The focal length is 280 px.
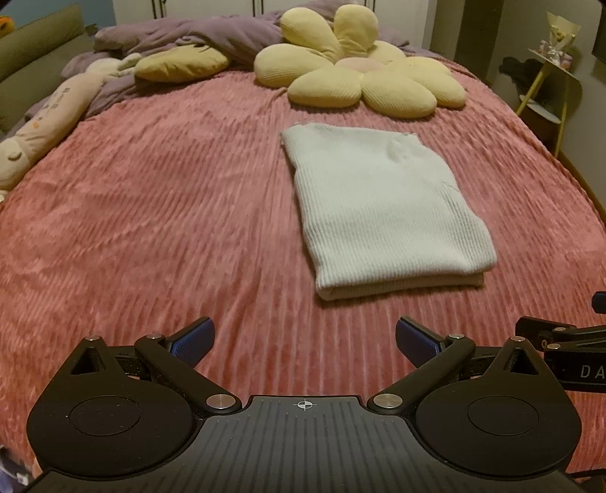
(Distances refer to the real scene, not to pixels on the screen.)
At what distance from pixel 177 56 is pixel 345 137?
0.59 m

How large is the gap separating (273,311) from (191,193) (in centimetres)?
22.7

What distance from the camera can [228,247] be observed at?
0.30 metres

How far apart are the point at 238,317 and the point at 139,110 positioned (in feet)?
2.11

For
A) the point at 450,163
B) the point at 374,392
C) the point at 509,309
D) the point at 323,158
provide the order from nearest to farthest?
the point at 374,392
the point at 509,309
the point at 323,158
the point at 450,163

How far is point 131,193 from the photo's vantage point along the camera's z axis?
0.37m

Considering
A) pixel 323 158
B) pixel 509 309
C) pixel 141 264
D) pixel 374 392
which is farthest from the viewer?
pixel 323 158

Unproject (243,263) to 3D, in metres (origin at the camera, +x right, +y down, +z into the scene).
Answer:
(-0.061, 0.013, 0.285)

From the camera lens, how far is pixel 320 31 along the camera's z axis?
1.849ft

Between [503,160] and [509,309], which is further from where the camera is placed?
[503,160]

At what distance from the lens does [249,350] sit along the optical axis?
230 millimetres

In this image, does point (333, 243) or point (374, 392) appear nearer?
point (374, 392)

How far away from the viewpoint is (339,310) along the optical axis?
0.25 m

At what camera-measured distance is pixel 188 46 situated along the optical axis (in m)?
0.63

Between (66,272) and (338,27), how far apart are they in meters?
0.81

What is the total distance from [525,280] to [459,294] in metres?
0.11

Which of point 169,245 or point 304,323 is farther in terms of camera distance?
point 169,245

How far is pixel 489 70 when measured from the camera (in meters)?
2.06

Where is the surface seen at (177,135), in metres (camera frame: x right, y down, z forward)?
(-0.236, -0.214, 0.461)

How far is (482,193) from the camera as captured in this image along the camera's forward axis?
14.24 inches

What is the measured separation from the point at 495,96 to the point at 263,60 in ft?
2.37

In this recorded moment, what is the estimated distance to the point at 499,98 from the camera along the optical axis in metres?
0.65

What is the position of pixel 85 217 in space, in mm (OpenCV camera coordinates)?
(-339, -51, 341)
